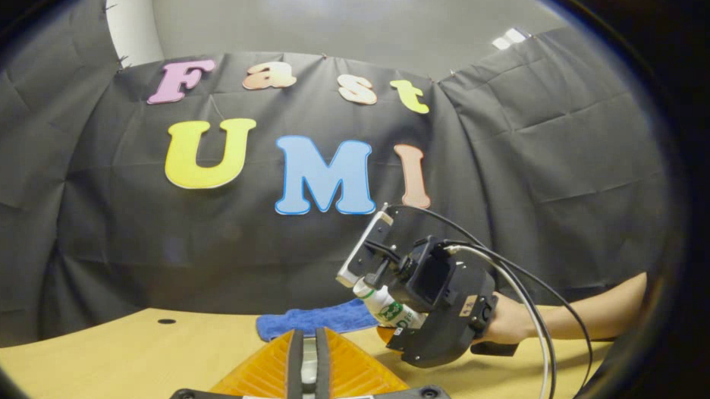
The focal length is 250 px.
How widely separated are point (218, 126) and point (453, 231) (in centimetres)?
106.0

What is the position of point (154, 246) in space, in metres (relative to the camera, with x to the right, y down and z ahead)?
(-0.650, 0.161, 0.588)

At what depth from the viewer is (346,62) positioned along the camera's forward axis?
3.680 feet

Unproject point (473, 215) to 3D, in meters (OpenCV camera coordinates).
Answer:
(0.526, 0.061, 0.983)

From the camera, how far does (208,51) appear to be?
911 mm

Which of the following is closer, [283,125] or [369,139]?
[283,125]

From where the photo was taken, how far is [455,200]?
102.5cm

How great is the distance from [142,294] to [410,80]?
5.654 feet

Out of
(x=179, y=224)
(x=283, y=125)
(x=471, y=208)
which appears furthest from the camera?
(x=471, y=208)

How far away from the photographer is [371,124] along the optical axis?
1.03m

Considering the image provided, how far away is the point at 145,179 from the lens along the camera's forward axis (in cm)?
62.1

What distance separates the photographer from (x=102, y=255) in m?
0.48

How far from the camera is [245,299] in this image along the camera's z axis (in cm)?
67.3

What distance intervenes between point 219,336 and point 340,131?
90.4 cm

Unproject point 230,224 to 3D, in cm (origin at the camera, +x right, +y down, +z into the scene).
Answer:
(-39.5, 8.7, 71.1)

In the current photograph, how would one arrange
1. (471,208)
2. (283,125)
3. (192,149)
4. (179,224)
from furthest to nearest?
(471,208), (283,125), (192,149), (179,224)

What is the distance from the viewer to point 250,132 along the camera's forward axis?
2.684ft

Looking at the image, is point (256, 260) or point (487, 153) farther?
point (487, 153)

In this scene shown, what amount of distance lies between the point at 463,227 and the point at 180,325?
1.12 metres

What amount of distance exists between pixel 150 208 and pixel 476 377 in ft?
3.29

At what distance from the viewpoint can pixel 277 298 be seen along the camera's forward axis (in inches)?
28.03

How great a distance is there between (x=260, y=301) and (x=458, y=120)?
1320mm

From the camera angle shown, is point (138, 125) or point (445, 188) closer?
point (138, 125)
